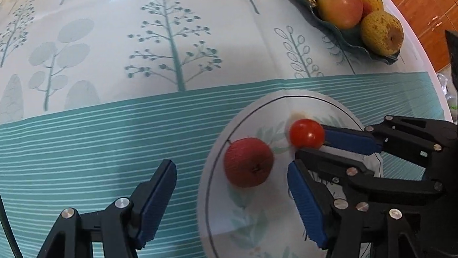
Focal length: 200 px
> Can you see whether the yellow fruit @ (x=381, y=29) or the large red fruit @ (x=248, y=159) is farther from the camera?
the yellow fruit
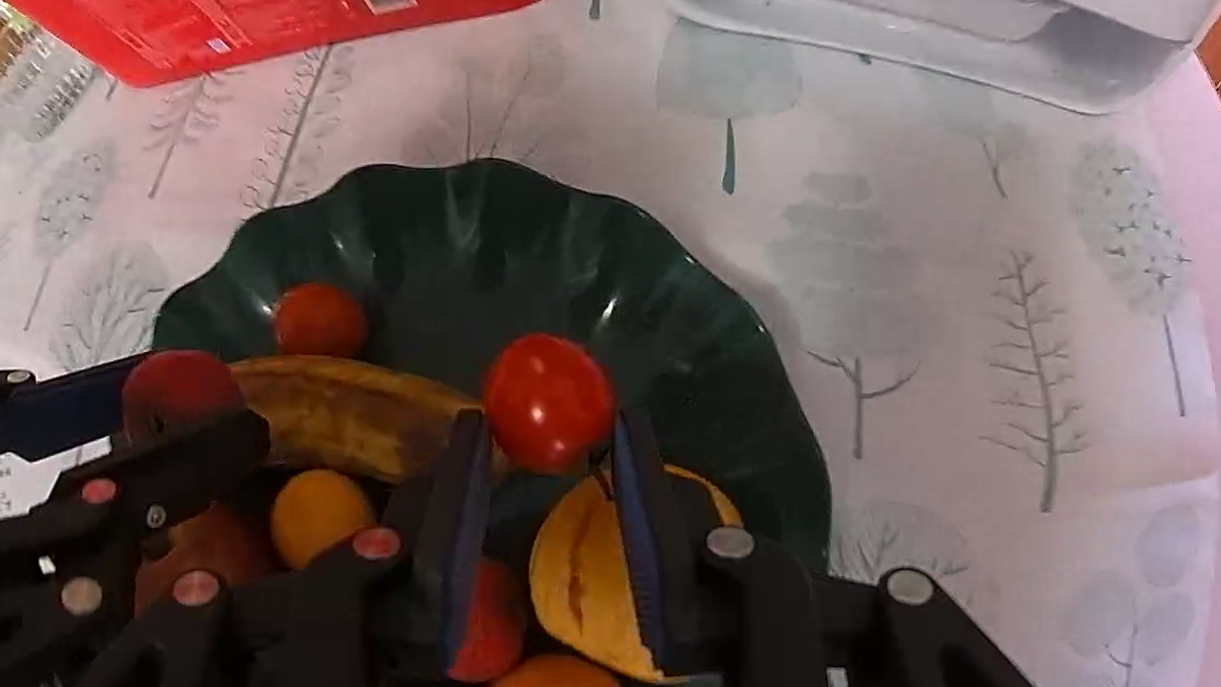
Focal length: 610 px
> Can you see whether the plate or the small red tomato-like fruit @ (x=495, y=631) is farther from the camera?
the plate
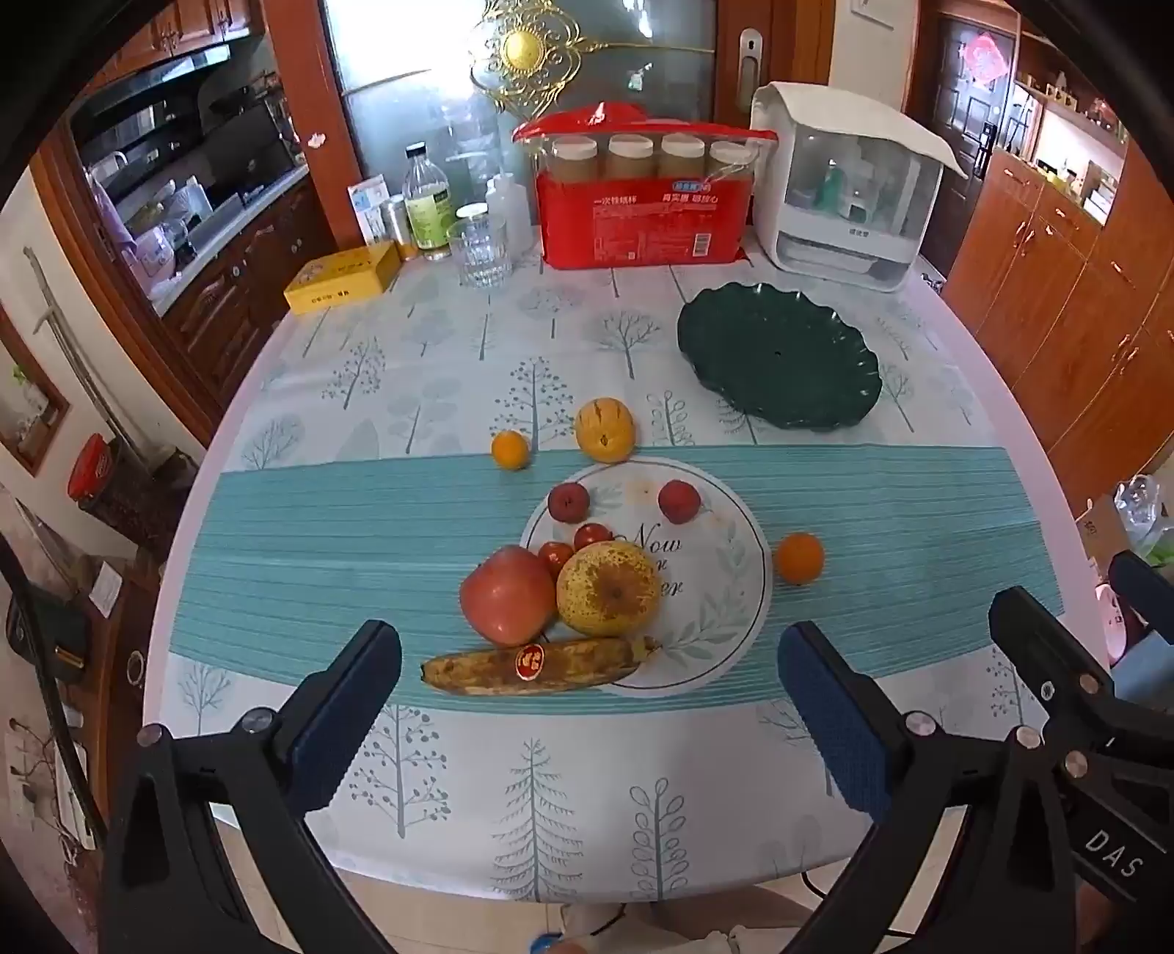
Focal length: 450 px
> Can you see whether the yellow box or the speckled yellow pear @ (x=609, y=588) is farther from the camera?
the yellow box
